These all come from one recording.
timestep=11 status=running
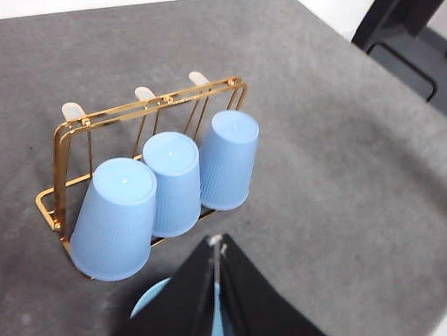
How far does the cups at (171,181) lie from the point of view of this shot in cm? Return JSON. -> {"result_cm": 39.3}
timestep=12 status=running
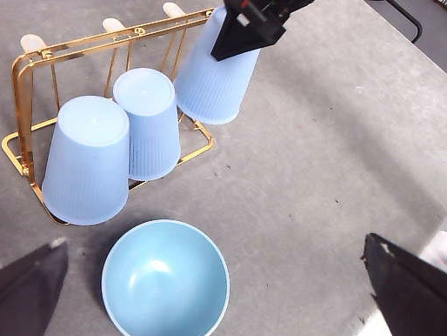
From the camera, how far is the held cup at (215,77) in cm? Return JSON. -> {"result_cm": 40.6}
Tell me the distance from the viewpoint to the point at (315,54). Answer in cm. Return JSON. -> {"result_cm": 76.7}
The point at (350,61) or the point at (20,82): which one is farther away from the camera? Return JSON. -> {"result": "point at (350,61)"}
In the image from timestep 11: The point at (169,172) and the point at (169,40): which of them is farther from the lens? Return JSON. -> {"result": "point at (169,40)"}
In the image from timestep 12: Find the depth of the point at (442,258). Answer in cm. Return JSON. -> {"result_cm": 59.0}
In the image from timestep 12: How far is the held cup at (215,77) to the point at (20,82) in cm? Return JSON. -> {"result_cm": 18.1}
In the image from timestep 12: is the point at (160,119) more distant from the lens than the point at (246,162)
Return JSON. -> {"result": false}
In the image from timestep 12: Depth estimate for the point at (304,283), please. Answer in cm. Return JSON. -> {"result_cm": 49.0}
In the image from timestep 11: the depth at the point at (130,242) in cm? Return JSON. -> {"result_cm": 38.1}
